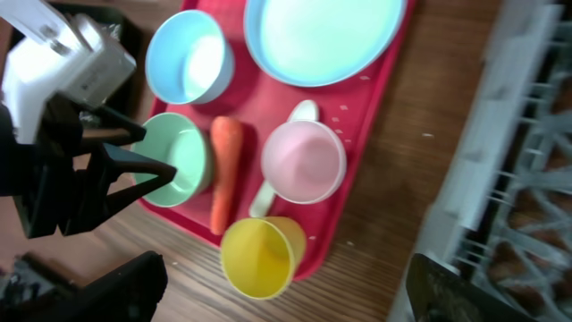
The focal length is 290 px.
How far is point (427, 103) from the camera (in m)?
0.31
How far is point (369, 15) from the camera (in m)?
0.33
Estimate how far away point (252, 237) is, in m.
0.32
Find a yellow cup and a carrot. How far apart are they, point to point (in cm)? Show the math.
Yellow cup: pixel (263, 245), depth ≈ 33.8 cm
Carrot: pixel (225, 129), depth ≈ 34.2 cm
Gap across the image ≈ 14.3 cm
Depth gap = 34.2 − 33.8 = 0.4 cm
Straight-line distance = √(gap across the image² + depth gap²) = √(14.3² + 0.4²) = 14.3 cm
